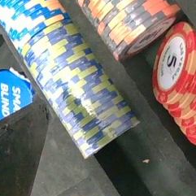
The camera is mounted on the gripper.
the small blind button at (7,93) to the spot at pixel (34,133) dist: 113 millimeters
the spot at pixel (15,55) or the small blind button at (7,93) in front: the spot at pixel (15,55)
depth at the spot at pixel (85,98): 159 millimeters
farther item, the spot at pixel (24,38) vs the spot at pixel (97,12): the spot at pixel (24,38)
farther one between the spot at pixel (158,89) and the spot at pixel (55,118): the spot at pixel (55,118)
